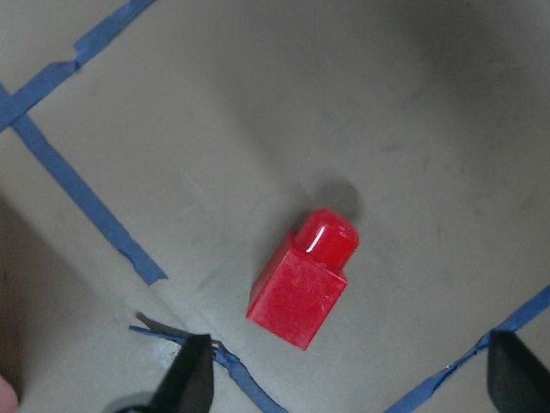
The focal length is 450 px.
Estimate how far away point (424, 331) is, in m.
0.237
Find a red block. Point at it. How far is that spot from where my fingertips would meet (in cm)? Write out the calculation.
Where the fingertips would meet: at (347, 342), depth ≈ 16.0 cm
Red block: at (303, 285), depth ≈ 19.6 cm
Forward = object depth - fingertip depth = 19.6 - 16.0 = 3.6 cm
Right of the fingertips ≈ -1.6 cm
Down from the fingertips ≈ -1.1 cm
Straight-line distance = √(forward² + right² + down²) = √(3.6² + (-1.6)² + (-1.1)²) = 4.1 cm
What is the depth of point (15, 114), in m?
0.208
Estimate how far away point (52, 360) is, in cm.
22.5
